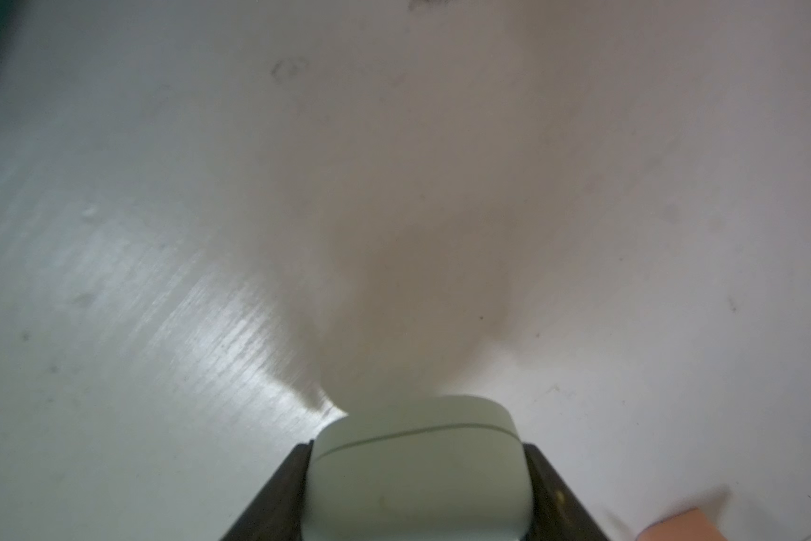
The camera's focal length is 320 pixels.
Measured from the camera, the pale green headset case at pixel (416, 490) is 7 cm away.
